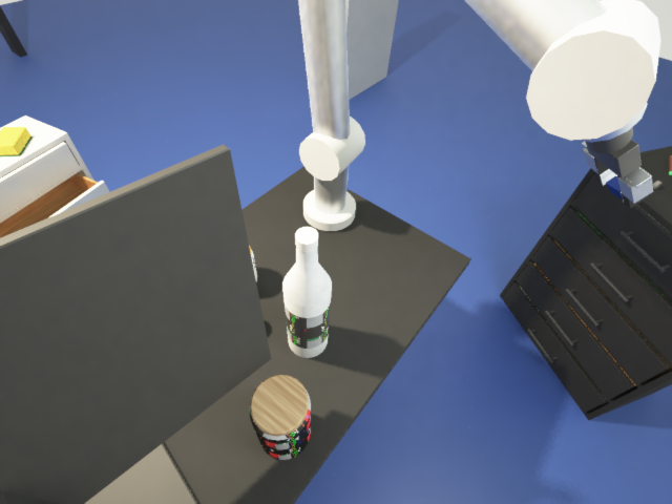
Question: At what distance from the camera does the surface at x=336, y=224 appear, in centimetres? Number only.
Answer: 88.4

Question: What's the camera depth reading for the bottle at x=307, y=297, in centimetres? Number only.
Answer: 54.9

Question: Of the two, the jar at x=281, y=416 and the surface at x=249, y=275, which is closest to the camera?
Answer: surface at x=249, y=275

Question: What's the spatial distance between the jar at x=281, y=416 and the bottle at x=307, y=297, in centimetres? Number only.
Answer: 16.2

Question: The surface at x=29, y=443 and the surface at x=246, y=497: which is further from the camera?
Answer: surface at x=246, y=497

